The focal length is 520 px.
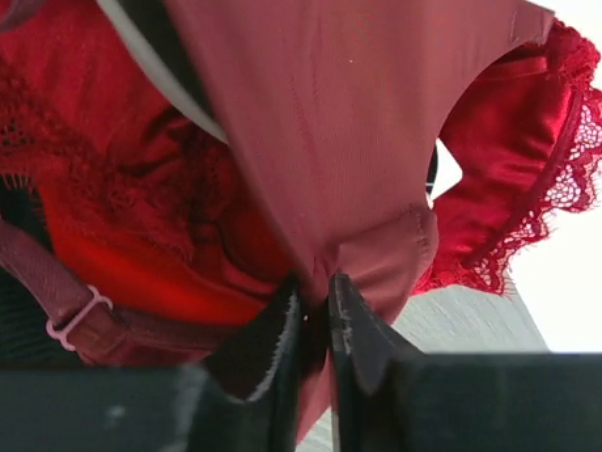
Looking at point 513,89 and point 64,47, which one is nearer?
point 64,47

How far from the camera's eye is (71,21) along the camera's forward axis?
0.15 m

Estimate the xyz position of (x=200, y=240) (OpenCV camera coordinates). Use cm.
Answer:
(-3.1, 0.4, 16.4)

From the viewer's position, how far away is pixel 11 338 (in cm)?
14.0

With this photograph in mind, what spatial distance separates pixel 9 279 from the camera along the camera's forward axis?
5.45 inches

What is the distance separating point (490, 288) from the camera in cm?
20.3

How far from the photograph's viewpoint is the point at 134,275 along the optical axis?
0.492 feet

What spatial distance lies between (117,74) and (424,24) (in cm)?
10.5

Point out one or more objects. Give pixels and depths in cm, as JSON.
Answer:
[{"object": "dark red bra", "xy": [302, 84], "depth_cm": 15.3}]

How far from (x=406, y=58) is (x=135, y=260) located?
111 millimetres

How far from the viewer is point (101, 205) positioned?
151 mm

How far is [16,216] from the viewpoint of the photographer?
0.461 ft

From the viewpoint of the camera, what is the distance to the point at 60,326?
0.14 m

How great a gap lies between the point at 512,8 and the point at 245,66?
0.12m

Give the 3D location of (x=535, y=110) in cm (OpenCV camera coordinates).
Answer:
(9.7, -4.7, 20.5)

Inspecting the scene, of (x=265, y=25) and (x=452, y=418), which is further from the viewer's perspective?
(x=265, y=25)

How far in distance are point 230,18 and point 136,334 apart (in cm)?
8.9

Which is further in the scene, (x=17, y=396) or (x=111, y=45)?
(x=111, y=45)
